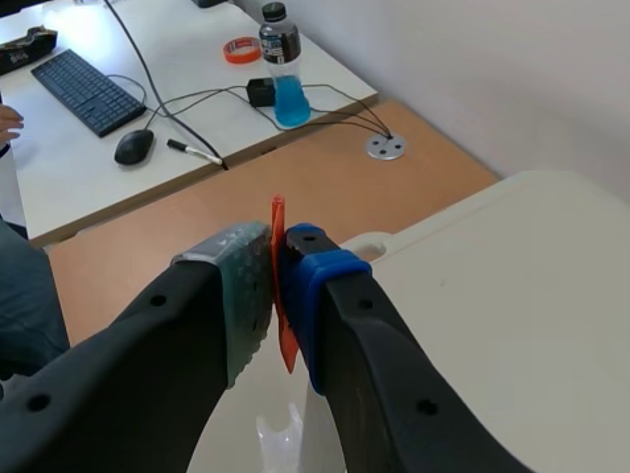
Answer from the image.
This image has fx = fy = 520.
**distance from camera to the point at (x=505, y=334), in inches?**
16.2 inches.

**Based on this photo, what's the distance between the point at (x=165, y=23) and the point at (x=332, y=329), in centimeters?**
145.7 centimeters.

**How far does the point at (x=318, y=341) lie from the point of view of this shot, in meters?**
0.105 meters.

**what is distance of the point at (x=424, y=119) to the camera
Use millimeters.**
966 millimeters.

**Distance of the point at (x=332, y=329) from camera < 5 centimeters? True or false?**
False.

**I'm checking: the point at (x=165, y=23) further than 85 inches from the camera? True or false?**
False.

